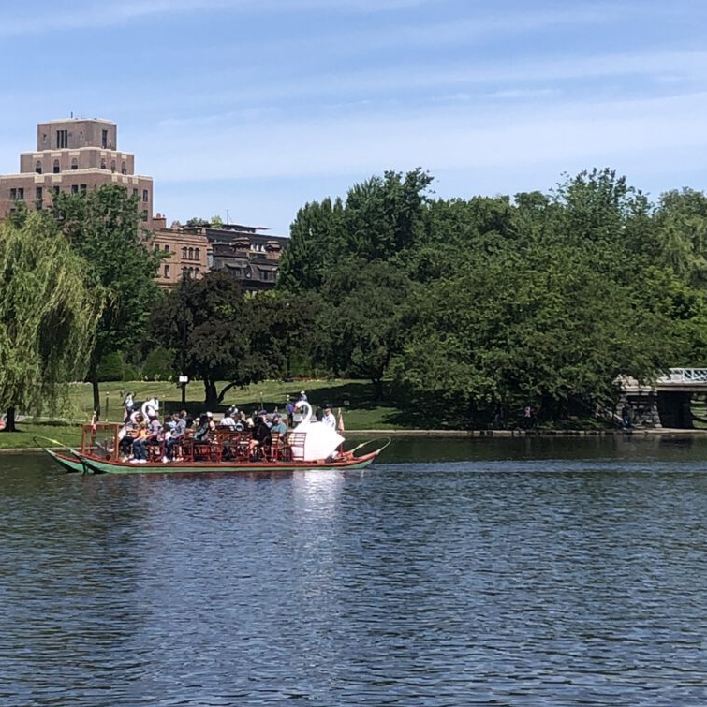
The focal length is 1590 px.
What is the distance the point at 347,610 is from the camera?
28850 millimetres

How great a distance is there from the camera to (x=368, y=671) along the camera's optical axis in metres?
23.5

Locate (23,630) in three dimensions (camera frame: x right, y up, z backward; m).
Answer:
(-5.50, -4.63, -26.49)

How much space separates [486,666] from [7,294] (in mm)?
53202

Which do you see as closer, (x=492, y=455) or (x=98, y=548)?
(x=98, y=548)

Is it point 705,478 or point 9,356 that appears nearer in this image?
point 705,478

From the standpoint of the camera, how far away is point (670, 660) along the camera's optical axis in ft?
79.4

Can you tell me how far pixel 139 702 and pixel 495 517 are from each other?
2448cm

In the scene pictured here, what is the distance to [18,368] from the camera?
71101 millimetres

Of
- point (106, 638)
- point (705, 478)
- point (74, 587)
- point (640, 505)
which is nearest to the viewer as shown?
point (106, 638)

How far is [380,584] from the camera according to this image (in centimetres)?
3192

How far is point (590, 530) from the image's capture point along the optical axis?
41.7 meters

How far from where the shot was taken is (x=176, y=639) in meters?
25.8

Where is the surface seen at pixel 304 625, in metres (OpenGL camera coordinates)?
(-0.84, -4.65, -27.25)

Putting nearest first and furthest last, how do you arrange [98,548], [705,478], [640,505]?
[98,548], [640,505], [705,478]

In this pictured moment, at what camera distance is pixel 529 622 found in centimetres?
2752

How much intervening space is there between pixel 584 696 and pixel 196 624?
311 inches

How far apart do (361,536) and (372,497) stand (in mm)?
10637

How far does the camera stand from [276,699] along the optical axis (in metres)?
21.7

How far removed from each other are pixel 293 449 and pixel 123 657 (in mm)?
37242

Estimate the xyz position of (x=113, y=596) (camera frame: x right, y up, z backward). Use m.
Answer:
(-4.52, -4.59, -29.93)

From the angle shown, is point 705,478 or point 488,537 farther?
point 705,478

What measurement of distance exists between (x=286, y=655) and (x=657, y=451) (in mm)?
54541
